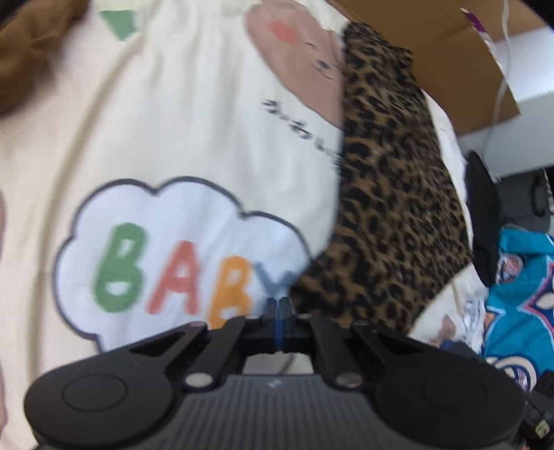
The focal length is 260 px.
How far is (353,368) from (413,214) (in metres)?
0.26

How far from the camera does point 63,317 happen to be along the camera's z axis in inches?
3.94

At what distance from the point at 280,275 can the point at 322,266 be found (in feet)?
0.10

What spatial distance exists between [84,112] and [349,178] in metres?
0.21

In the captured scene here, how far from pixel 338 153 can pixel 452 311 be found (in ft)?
1.06

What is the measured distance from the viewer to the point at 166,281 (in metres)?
0.14

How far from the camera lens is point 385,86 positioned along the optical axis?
24.0 cm

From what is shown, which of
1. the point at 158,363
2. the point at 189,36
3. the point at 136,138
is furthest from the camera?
the point at 189,36

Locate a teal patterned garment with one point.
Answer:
(519,284)

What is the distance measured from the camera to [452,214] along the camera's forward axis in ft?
1.13

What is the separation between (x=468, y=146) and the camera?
1.593 feet

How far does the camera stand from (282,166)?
0.19m

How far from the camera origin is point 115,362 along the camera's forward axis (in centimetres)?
6.0

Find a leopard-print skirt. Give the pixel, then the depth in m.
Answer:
[391, 207], 0.236 m

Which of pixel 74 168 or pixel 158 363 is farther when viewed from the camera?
pixel 74 168

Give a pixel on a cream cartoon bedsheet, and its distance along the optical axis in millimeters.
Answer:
[173, 138], 146 millimeters

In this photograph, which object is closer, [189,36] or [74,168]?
[74,168]

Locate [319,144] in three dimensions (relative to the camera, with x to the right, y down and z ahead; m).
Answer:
(0.041, -0.089, 0.214)

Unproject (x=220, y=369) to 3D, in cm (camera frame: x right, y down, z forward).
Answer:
(-1.5, 3.6, 6.6)

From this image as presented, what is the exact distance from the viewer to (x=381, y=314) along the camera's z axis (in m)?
0.21
